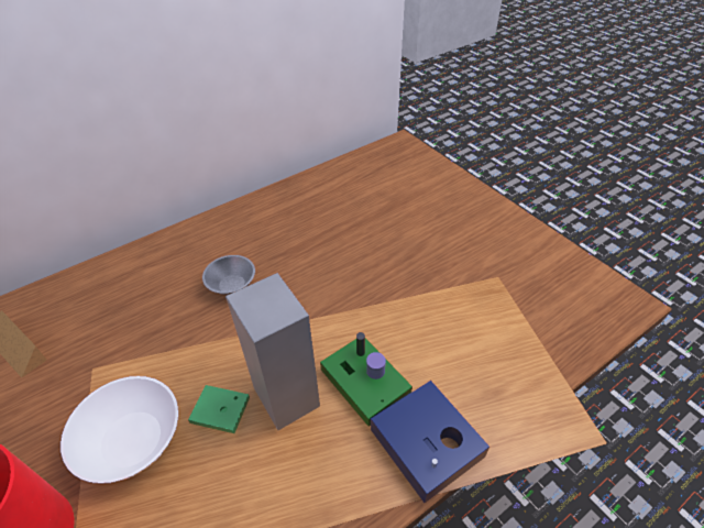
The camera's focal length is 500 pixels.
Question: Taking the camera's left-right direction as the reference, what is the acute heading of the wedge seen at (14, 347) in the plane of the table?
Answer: 39 degrees.

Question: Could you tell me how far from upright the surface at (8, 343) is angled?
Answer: 47 degrees.

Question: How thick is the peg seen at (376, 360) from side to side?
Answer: 25 millimeters.

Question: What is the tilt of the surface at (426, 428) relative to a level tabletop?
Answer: 0 degrees.

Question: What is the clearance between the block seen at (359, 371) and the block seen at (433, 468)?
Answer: 5 millimeters.

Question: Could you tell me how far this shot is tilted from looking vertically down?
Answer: 44 degrees.

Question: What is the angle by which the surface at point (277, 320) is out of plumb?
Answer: 90 degrees.

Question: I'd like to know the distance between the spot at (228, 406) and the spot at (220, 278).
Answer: 234 millimeters.

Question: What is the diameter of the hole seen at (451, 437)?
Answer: 27 millimeters.

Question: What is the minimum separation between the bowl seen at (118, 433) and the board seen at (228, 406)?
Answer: 19 millimeters.

